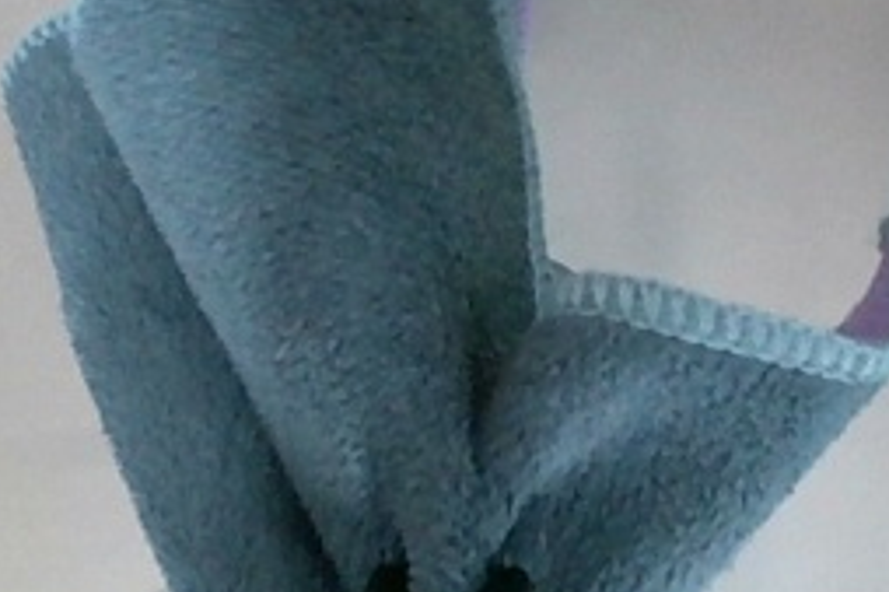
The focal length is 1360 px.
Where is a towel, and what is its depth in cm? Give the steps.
Pixel: (348, 369)
Endpoints: (61, 18), (706, 584)
Apparent size = √((706 - 61)² + (584 - 18)²) = 858 px
Actual size ≈ 13.2 cm
Distance = focal length · actual size / apparent size = 1360 · 13.2 / 858 = 20.9 cm
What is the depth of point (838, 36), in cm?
52.4
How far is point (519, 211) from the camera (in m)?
0.22
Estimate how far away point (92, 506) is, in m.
0.68
